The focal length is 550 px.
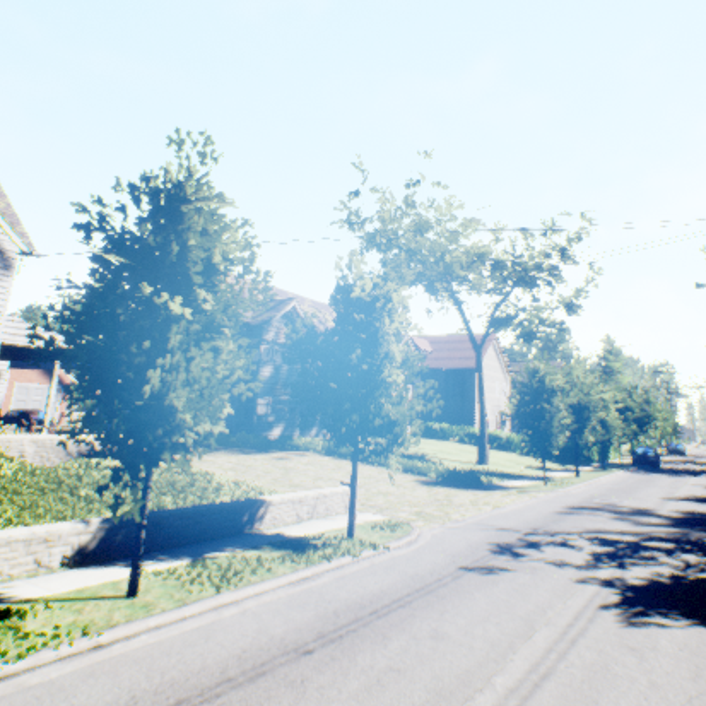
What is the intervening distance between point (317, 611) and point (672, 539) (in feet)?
39.5

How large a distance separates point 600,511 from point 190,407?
17459 millimetres

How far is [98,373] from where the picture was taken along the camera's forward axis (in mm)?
8701

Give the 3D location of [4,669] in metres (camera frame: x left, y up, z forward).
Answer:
(3.87, -3.47, 6.85)

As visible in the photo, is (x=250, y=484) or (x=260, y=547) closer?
(x=260, y=547)

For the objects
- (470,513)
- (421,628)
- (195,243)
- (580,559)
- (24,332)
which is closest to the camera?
(421,628)

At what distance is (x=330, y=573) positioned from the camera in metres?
11.5

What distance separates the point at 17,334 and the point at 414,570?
1678 cm

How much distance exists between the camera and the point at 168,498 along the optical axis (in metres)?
18.3

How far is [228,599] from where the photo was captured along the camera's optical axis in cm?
954

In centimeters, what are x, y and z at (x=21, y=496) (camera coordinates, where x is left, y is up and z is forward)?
(935, -393, 1669)

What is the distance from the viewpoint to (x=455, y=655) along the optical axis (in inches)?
305

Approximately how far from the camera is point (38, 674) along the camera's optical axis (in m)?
6.98

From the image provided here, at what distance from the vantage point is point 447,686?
6.89 metres

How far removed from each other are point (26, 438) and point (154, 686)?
16.9 m

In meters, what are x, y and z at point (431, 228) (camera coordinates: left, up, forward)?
(-5.18, 8.23, 34.68)

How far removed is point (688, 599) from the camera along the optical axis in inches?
417

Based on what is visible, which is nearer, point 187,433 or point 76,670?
point 76,670

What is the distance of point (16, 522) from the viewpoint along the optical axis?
14.5 metres

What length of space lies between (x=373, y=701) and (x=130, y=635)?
3601 mm

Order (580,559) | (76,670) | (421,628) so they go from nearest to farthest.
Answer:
(76,670) < (421,628) < (580,559)

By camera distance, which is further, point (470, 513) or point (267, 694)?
point (470, 513)

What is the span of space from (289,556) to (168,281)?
6.21m
